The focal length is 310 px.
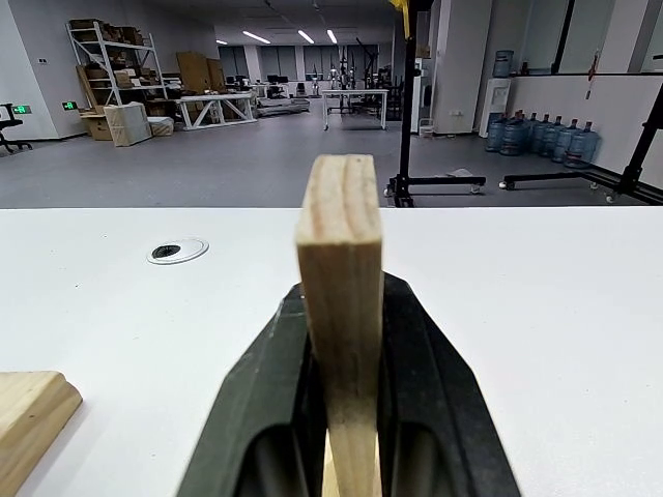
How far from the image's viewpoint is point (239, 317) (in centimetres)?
22.9

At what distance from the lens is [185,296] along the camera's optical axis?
251 millimetres

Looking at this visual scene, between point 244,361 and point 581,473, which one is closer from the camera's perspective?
point 244,361

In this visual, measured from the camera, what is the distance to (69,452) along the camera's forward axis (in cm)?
14.9

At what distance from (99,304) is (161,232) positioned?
0.12m

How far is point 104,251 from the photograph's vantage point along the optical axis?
31.4 centimetres

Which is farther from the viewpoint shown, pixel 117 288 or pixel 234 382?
pixel 117 288

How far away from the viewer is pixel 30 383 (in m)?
0.15

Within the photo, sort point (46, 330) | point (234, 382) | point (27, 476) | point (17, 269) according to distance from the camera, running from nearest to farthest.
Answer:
1. point (234, 382)
2. point (27, 476)
3. point (46, 330)
4. point (17, 269)

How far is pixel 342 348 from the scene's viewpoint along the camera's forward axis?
0.198 ft

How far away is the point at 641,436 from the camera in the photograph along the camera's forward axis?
152mm

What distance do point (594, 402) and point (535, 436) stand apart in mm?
45

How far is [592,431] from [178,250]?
343 millimetres

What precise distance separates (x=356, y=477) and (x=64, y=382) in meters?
0.16

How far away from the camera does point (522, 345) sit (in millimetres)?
204

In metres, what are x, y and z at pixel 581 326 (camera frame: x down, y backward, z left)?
(0.043, -0.216, -0.161)

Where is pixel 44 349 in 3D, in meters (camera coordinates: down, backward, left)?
(0.057, -0.208, 0.201)
